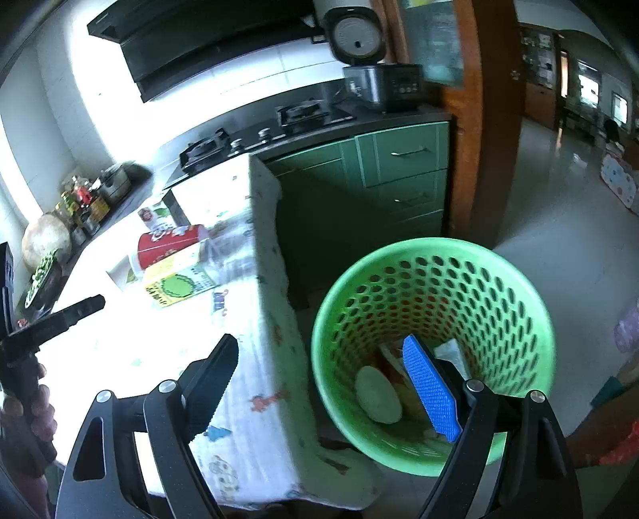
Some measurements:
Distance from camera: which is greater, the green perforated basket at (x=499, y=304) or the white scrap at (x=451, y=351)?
white scrap
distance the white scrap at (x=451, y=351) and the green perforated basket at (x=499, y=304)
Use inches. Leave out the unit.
4.5
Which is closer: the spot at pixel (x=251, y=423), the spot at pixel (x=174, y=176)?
spot at pixel (x=251, y=423)
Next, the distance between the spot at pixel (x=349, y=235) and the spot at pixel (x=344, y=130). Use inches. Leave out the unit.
17.5
